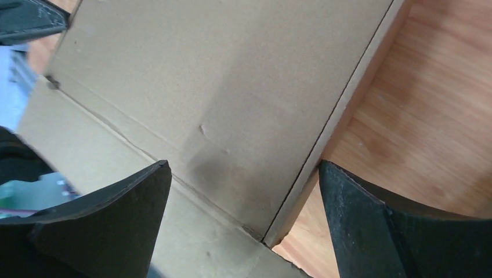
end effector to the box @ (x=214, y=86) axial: 52 mm
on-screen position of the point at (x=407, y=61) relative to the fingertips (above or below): above
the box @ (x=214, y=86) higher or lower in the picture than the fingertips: higher
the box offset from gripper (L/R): left 14 mm
